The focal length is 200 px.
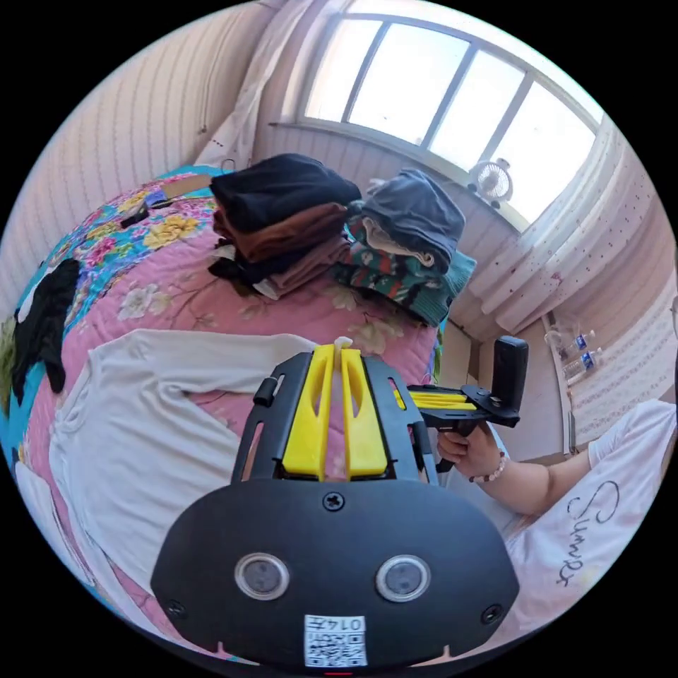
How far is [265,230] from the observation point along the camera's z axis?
0.339 metres

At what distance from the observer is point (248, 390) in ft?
1.132

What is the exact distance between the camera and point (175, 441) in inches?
9.64

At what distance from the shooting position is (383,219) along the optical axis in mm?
349

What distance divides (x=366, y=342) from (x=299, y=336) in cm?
15.7

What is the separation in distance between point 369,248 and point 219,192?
38.0 centimetres

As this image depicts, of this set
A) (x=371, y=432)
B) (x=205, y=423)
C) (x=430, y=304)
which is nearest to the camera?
(x=371, y=432)

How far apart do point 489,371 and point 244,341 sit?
68.90 inches

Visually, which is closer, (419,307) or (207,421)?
(207,421)

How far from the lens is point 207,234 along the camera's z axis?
527 millimetres

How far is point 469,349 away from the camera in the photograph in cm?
157.6

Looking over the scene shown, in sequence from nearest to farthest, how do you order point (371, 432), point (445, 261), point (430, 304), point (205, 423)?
point (371, 432) → point (205, 423) → point (445, 261) → point (430, 304)

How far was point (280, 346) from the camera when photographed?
0.395 m

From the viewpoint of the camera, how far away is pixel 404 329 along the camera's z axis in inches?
20.52

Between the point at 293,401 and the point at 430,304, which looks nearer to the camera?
the point at 293,401

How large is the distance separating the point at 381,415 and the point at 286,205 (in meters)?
0.431

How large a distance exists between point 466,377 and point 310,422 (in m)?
1.736

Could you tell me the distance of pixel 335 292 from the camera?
1.718ft

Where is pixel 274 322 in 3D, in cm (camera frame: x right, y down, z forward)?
(-14.9, -5.3, 43.4)

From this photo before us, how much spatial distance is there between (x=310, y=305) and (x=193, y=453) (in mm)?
400

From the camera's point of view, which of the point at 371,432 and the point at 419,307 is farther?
the point at 419,307

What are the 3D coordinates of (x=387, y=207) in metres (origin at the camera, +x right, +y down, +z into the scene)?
(0.101, -0.294, 0.358)

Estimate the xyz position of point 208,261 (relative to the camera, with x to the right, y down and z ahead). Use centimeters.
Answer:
(-37.4, -23.9, 46.3)
